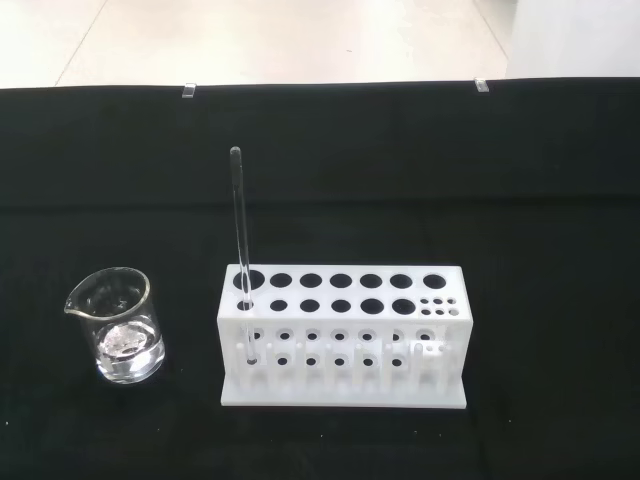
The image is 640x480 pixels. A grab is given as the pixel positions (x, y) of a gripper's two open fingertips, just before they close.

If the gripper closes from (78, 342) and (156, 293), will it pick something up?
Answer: Yes

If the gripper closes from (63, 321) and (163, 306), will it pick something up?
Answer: Yes

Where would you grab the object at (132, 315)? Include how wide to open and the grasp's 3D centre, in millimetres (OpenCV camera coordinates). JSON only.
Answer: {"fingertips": [[62, 331], [162, 298]], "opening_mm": 90, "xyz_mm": [-194, 69, 571]}

